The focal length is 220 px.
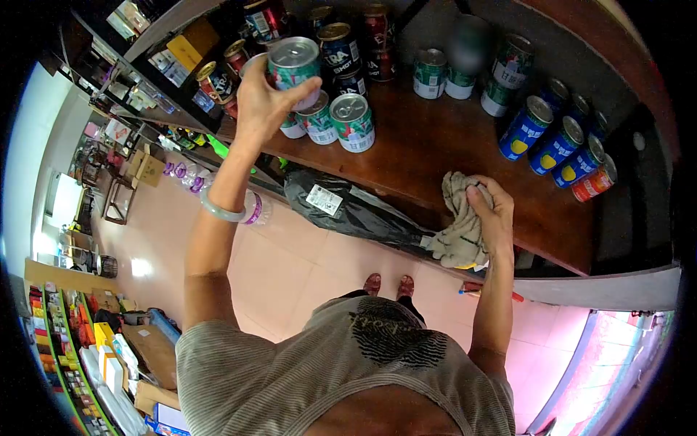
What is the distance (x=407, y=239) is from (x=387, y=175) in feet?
1.408

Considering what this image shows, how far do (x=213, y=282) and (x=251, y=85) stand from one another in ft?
0.833

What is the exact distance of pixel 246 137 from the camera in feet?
0.703

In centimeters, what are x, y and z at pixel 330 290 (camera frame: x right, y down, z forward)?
(-9.7, 46.9, 126.9)

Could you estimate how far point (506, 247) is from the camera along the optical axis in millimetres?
250

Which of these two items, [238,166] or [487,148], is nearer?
[238,166]

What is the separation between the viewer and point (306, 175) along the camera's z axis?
2.924 ft

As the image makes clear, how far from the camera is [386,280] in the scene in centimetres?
126.6

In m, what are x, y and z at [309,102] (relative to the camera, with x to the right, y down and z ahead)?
(-0.053, -0.153, 0.285)

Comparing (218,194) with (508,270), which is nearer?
(218,194)

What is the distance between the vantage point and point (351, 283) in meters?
1.270

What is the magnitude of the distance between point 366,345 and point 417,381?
0.083 m

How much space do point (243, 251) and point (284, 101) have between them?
4.886 ft

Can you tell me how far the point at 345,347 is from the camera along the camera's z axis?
230 mm

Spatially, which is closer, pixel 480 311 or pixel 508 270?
pixel 508 270

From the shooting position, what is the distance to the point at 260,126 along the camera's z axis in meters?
0.214

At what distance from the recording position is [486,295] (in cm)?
29.5

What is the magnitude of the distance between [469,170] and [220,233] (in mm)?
423

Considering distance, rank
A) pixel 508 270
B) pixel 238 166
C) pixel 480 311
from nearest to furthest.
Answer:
pixel 238 166 → pixel 508 270 → pixel 480 311

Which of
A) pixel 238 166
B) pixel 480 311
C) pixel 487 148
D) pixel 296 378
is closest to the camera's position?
pixel 296 378

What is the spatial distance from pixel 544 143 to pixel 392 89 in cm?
32.7

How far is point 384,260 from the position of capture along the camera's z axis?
4.303 ft

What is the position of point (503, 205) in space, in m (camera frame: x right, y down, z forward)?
(0.216, -0.009, 0.255)
